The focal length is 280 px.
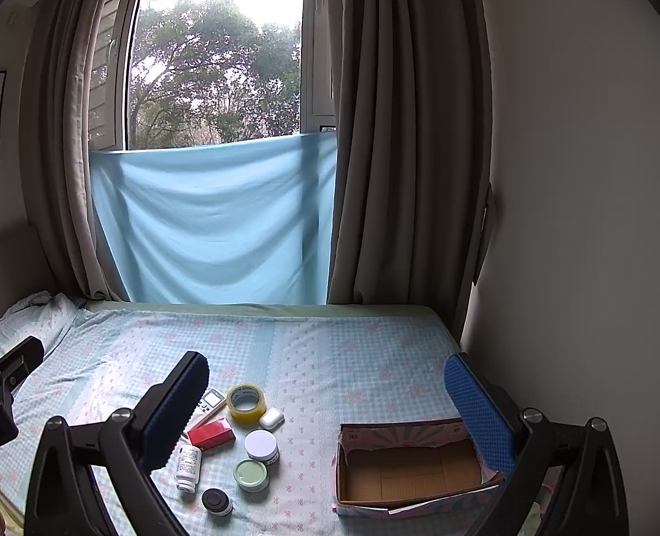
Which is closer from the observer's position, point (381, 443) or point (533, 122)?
point (381, 443)

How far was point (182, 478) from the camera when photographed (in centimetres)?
38.4

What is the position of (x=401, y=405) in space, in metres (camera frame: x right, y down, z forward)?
(0.182, 0.344, 0.627)

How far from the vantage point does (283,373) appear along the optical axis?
0.731m

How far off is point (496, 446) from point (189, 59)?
4.640 feet

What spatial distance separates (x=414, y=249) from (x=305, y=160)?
0.545 meters

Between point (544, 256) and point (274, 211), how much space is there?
98.7 centimetres

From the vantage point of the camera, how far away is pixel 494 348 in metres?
0.840

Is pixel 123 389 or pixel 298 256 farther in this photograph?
pixel 298 256

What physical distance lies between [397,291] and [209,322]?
2.375 ft

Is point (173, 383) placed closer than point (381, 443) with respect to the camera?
Yes

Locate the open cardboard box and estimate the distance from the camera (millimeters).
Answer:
(409, 470), 456 millimeters

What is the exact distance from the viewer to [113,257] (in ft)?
3.673

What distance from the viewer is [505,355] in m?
0.769

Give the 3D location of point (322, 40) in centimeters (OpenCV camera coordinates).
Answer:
(-2.4, -90.9, 84.0)

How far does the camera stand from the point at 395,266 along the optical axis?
3.408 ft

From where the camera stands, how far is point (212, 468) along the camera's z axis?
17.71 inches

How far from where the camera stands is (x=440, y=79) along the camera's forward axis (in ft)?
2.428
